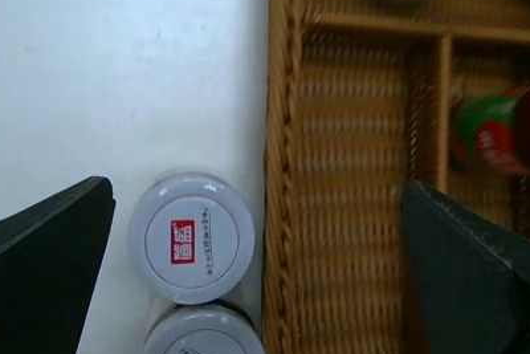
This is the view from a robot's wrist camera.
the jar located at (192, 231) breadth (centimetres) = 6.1
